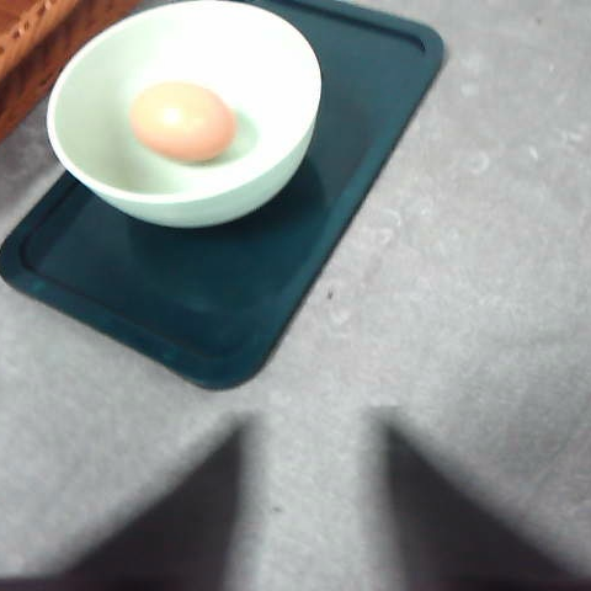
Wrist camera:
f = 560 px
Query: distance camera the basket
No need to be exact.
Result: Looks like 296 mm.
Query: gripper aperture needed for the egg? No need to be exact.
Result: 39 mm wide.
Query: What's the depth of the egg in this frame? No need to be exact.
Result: About 285 mm.
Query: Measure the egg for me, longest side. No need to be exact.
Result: It's 55 mm long.
